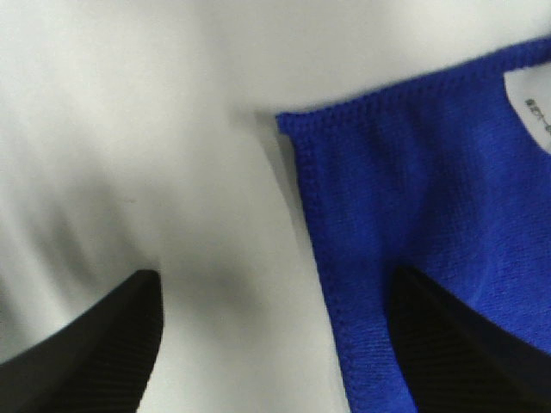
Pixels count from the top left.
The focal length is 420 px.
How far is it from the fingertips to the small white tag @ <527, 85>? Round it. Reply in plain English.
Measured from the fingertips, the small white tag @ <527, 85> is 9 centimeters away.
